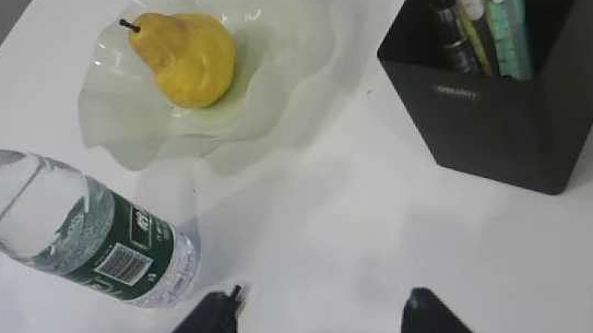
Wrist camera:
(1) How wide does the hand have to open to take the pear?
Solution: approximately 7.0 centimetres
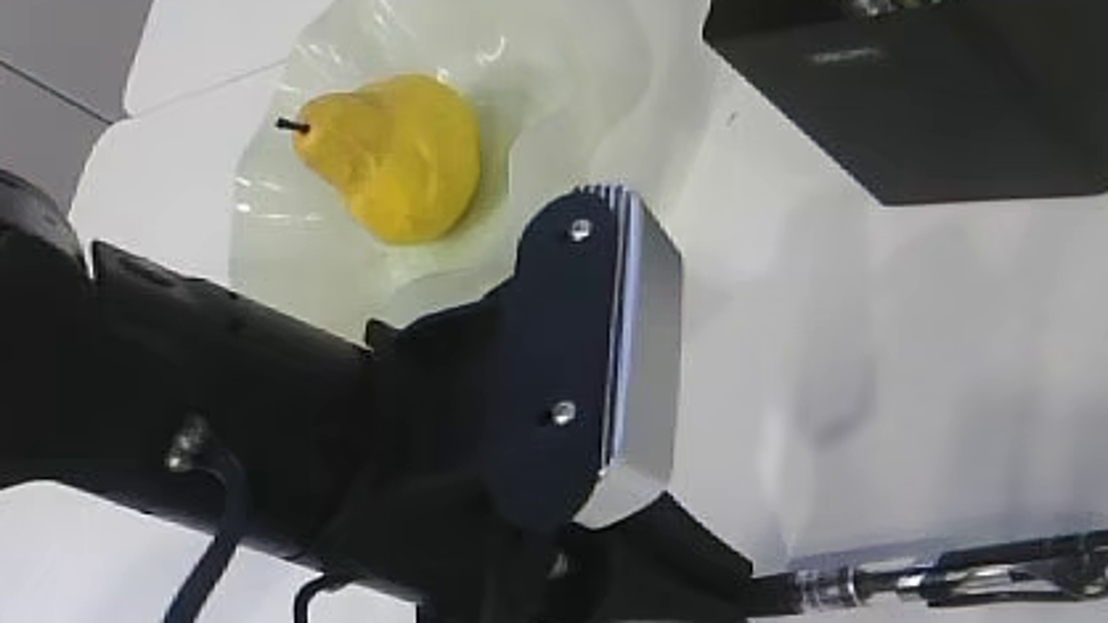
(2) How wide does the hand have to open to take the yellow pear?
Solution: approximately 7.0 centimetres
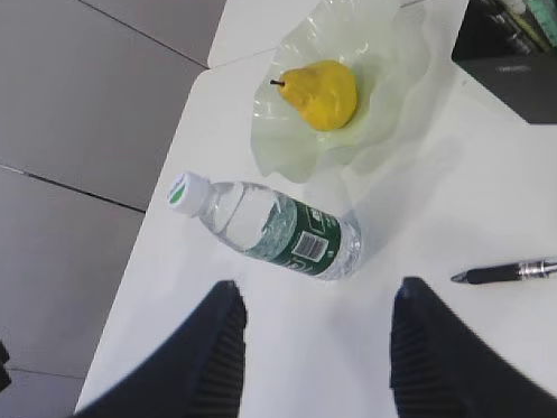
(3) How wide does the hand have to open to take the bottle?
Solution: approximately 5.9 centimetres
